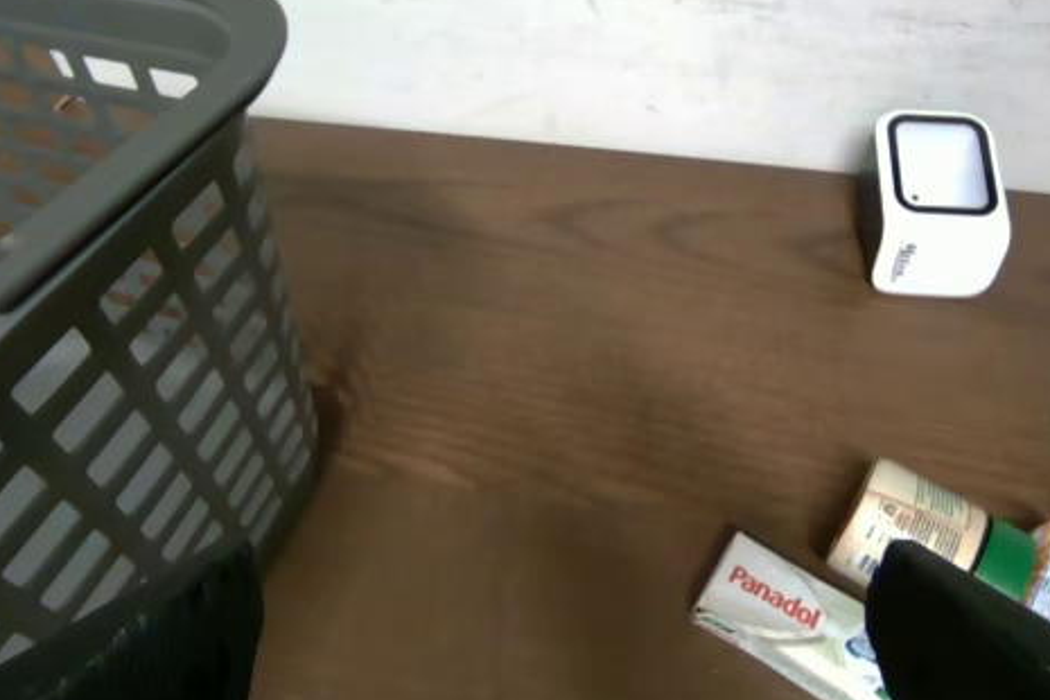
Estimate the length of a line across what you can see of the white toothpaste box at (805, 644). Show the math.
Physical size ≈ 5.0 cm
Opposite edges: (786, 677), (838, 592)
Apparent size = √((838 − 786)² + (677 − 592)²) = 100 px
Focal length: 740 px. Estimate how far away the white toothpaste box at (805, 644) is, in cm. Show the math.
Depth = focal length × physical size / apparent size = 740 × 5.0 / 100 = 37.0 cm
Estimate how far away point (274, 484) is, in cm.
37.4
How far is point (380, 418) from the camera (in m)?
0.474
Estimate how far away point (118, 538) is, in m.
0.260
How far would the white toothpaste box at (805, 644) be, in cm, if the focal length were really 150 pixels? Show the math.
Depth = focal length × physical size / apparent size = 150 × 5.0 / 100 = 7.5 cm
